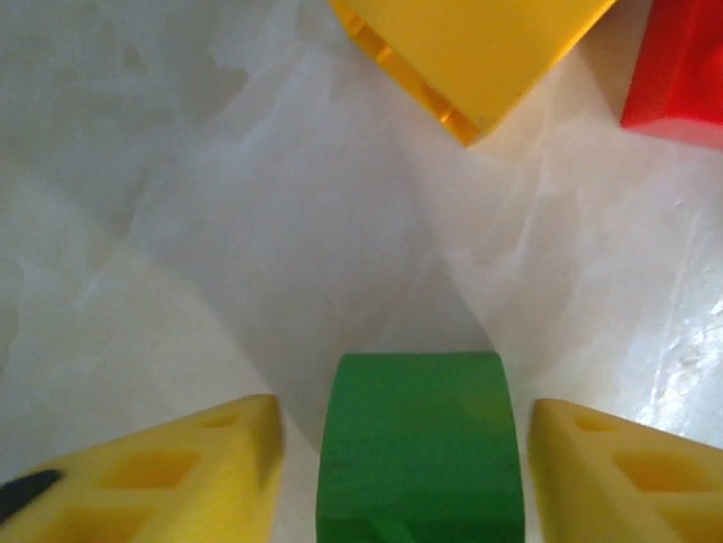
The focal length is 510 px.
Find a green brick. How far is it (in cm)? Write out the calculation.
Pixel: (417, 440)
Edges: (322, 448), (517, 448)
Apparent size = 517 - 322 = 195 px
Real size ≈ 3.1 cm
Depth = focal length * real size / apparent size = 510 * 3.1 / 195 = 8.1 cm
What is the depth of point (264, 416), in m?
0.083
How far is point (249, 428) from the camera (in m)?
0.077
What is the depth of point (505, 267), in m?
0.098
